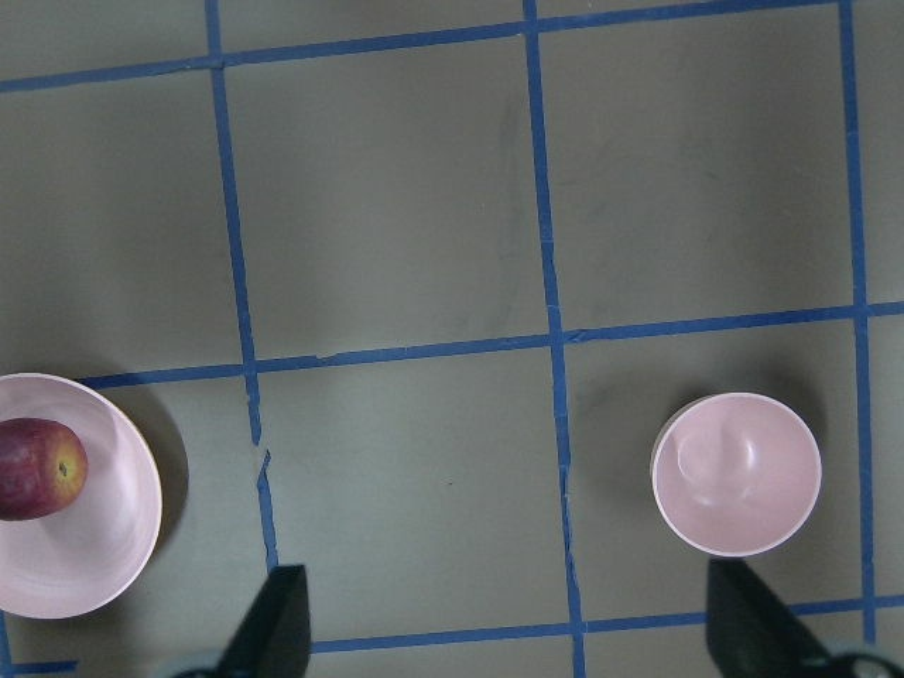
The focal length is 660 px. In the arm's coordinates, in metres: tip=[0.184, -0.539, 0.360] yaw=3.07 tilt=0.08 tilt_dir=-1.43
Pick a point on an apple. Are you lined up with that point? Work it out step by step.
Apple: at (43, 455)
Spot straight below the gripper: (482, 403)
Offset right in the picture ~ -0.311 m
Offset up in the picture ~ -0.022 m
Picture right, in the arm's axes = (cos(yaw), sin(yaw)) = (cos(3.07), sin(3.07)) = (-0.997, 0.072)
Picture up, in the arm's axes = (-sin(yaw), cos(yaw)) = (-0.072, -0.997)
Move = offset right * picture right + offset up * picture up = -0.311 * (-0.997, 0.072) + (-0.022) * (-0.072, -0.997) = (0.312, 0.000) m
Target = tip + move = (0.184, -0.539) + (0.312, 0.000) = (0.496, -0.539) m
Distance to move = sqrt(0.312**2 + 0.000**2) = 0.312 m
Lined up (within 0.02 m)? 0.312 >= 0.02, so no
